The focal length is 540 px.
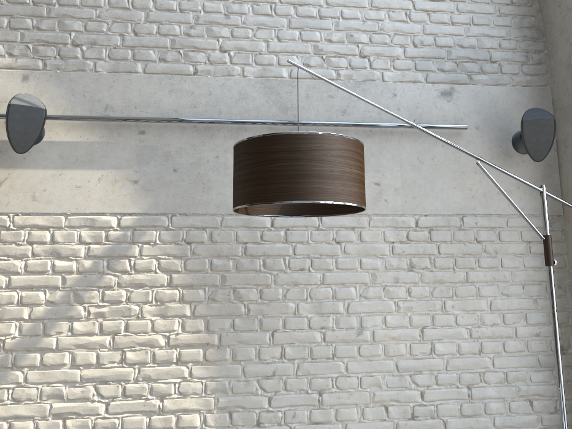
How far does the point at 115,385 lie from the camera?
9.26 feet

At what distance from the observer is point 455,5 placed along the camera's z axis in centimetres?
326

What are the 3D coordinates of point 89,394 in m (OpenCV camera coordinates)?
(-0.98, 0.89, 2.80)

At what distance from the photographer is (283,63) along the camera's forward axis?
309 cm

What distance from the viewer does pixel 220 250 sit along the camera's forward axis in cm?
294

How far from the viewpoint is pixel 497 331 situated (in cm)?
306

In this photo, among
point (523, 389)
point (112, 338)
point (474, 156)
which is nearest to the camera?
point (474, 156)

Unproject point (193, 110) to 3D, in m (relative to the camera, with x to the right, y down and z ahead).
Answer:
(-0.52, -0.58, 3.01)

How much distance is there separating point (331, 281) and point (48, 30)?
6.85 feet

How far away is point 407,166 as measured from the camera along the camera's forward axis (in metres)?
3.11

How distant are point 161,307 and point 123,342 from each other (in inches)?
9.9

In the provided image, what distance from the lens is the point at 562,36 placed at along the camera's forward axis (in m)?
3.13

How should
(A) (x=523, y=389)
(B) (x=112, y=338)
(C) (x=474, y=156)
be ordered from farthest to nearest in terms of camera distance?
(A) (x=523, y=389) > (B) (x=112, y=338) > (C) (x=474, y=156)

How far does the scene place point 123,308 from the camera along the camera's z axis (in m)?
2.86

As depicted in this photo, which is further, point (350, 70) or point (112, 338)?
point (350, 70)

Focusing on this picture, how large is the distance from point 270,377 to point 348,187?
1.30 m

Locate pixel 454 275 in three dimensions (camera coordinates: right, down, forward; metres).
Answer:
(0.95, 0.34, 3.07)

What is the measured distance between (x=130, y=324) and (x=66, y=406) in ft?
1.59

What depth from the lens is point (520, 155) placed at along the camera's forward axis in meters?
3.19

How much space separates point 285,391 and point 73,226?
1.41 metres

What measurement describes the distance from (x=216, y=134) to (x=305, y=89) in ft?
1.88

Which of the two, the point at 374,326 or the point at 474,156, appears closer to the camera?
the point at 474,156

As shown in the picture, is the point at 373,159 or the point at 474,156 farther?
the point at 373,159
